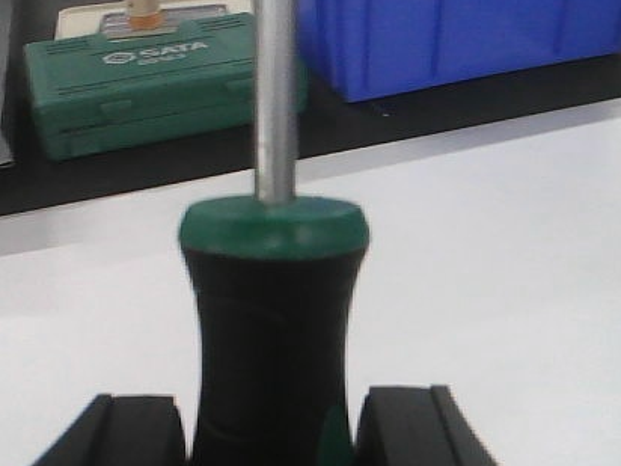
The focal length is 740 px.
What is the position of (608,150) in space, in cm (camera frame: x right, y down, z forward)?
(36.2, -10.1, 94.0)

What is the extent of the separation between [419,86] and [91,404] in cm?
96.6

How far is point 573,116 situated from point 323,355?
101.3cm

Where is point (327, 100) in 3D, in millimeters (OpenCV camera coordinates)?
(24, -180, 1020)

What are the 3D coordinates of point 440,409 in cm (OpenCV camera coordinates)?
(1.8, 2.4, 10.4)

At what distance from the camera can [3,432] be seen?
0.567 metres

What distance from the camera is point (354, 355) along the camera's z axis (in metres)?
0.630

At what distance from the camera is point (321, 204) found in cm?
9.9

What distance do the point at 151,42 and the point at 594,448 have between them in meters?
0.770

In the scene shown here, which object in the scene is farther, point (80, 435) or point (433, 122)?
point (433, 122)

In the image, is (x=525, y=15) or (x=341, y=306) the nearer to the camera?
(x=341, y=306)

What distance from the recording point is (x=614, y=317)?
661mm

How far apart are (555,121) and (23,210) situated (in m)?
0.695

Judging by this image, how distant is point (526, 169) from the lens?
90.9 cm

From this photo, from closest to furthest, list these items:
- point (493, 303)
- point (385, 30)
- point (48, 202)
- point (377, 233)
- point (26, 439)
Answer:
point (26, 439) → point (493, 303) → point (377, 233) → point (48, 202) → point (385, 30)

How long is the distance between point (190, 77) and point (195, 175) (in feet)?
0.393

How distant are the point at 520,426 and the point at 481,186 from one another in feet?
1.244

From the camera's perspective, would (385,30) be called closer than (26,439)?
No

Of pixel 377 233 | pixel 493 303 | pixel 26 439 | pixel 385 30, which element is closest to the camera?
pixel 26 439

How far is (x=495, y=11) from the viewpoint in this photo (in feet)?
3.310

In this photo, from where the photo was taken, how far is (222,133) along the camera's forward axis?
3.132ft

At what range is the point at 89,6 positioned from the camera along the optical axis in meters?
1.440

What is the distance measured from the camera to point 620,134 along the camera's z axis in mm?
978
